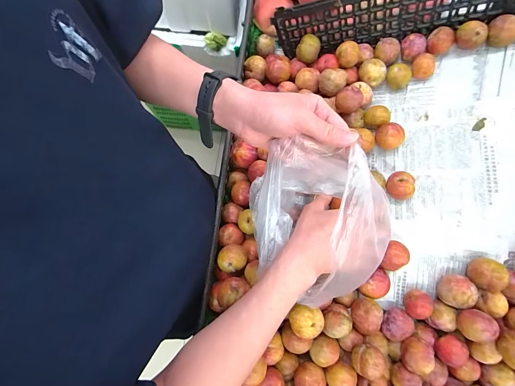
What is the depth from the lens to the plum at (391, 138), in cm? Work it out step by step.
Edge pixels: (374, 136), (405, 136)
Real size across the view ≈ 5.1 cm
Size in the image = 405 - 374 = 31 px
Focal length ≈ 290 px
Distance from the camera = focal length · real size / size in the image = 290 · 5.1 / 31 = 47.7 cm
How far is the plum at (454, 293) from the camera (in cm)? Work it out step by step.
Edge pixels: (435, 291), (478, 291)
Real size across the view ≈ 6.3 cm
Size in the image = 478 - 435 = 43 px
Distance from the camera = focal length · real size / size in the image = 290 · 6.3 / 43 = 42.5 cm
